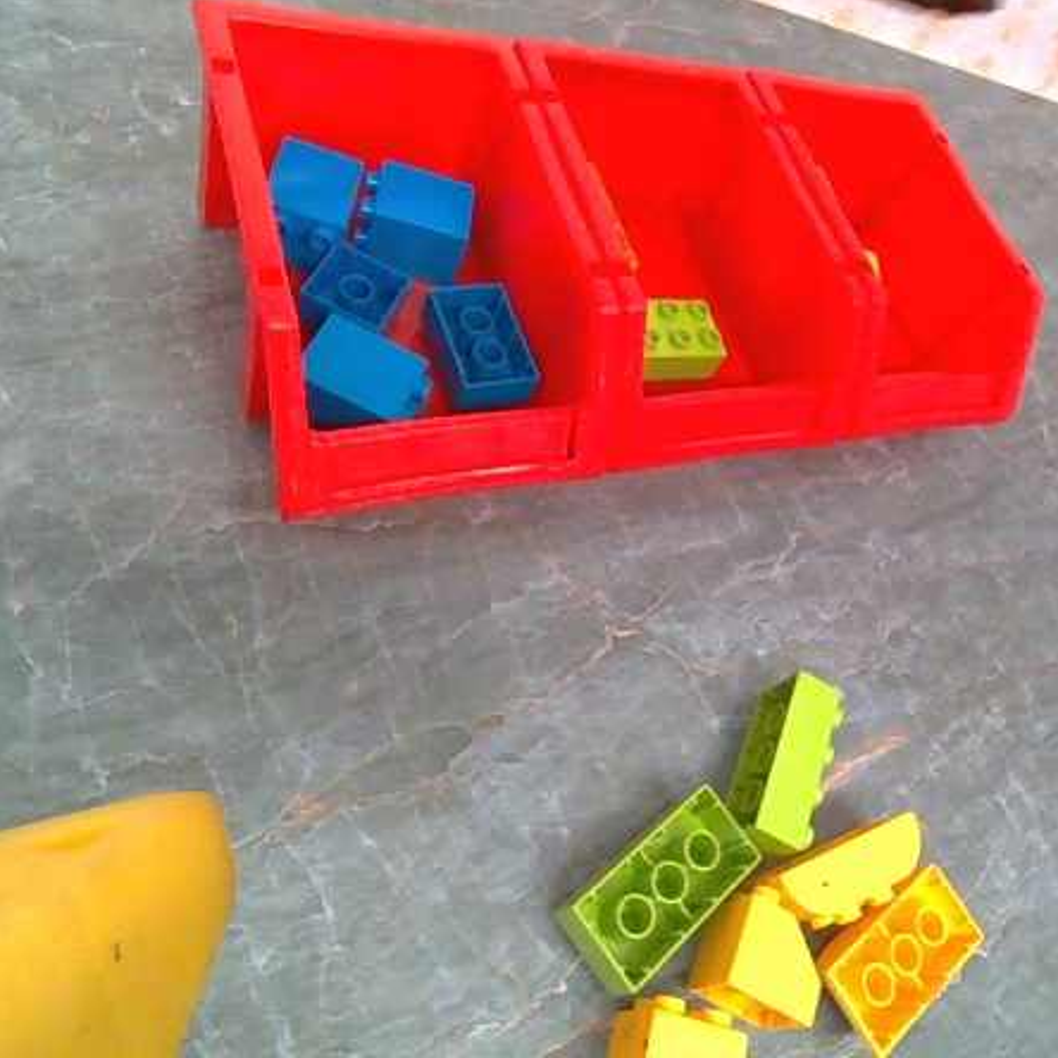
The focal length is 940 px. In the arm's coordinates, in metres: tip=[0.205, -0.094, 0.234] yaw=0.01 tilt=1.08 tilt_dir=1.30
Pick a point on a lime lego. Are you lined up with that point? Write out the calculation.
Lime lego: pixel (687, 339)
Spot straight below the gripper: (332, 986)
Error right in the picture ≈ 0.103 m
Error up in the picture ≈ 0.259 m
Picture right, in the arm's axes = (cos(yaw), sin(yaw)) = (cos(0.01), sin(0.01)) = (1.000, 0.010)
Picture up, in the arm's axes = (-sin(yaw), cos(yaw)) = (-0.010, 1.000)
Move = error right × picture right + error up × picture up = 0.103 × (1.000, 0.010) + 0.259 × (-0.010, 1.000) = (0.100, 0.260) m
Target = tip + move = (0.205, -0.094) + (0.100, 0.260) = (0.305, 0.166) m
Distance to move = √(0.100² + 0.260²) = 0.279 m
Lined up (within 0.02 m)? 0.279 ≥ 0.02, so no
